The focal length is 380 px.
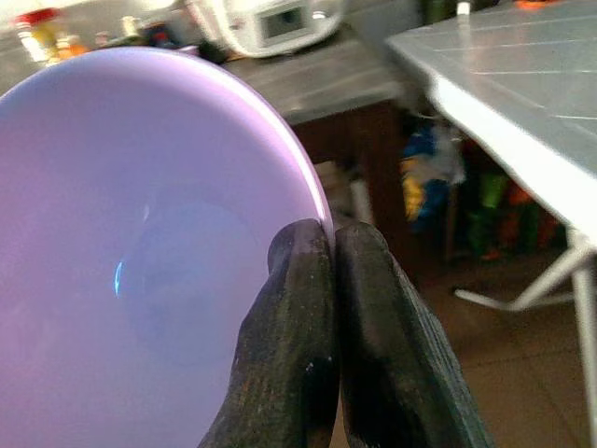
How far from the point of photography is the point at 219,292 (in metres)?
0.141

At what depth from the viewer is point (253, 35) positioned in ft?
2.770

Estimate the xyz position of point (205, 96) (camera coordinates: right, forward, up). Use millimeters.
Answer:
(-27, 112, 37)

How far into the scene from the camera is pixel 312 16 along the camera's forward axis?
2.679 ft

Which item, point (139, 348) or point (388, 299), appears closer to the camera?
point (388, 299)

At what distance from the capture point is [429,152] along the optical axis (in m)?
0.931

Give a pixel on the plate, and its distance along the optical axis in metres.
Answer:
(140, 252), 0.152 metres

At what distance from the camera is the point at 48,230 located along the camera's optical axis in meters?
0.144

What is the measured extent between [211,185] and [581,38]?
52.2 cm

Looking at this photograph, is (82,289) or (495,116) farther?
(495,116)

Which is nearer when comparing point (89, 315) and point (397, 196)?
point (89, 315)

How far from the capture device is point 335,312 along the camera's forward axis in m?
0.067

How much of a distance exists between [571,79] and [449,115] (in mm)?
138

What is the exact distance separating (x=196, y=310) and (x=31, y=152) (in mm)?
80

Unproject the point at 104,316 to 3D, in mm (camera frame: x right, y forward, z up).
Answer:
(-75, 148, -38)

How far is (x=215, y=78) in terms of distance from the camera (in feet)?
0.341

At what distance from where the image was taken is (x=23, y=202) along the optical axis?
0.453 feet
